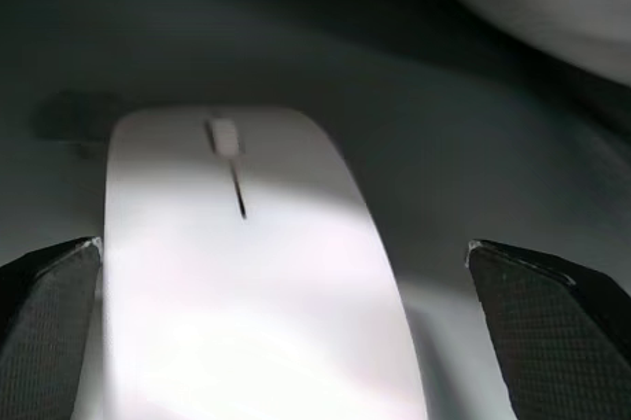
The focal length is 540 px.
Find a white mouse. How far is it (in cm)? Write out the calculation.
Position in the image: (250, 299)
Edges: (103, 322), (404, 316)
Span in the image = sqrt((404 - 103)**2 + (322 - 316)**2) = 301 px
Real span ~ 5.2 cm
Distance from the camera = focal length * real span / span in the image = 540 * 5.2 / 301 = 9.3 cm
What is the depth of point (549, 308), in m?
0.08
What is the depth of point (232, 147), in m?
0.12
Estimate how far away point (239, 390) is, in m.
0.08
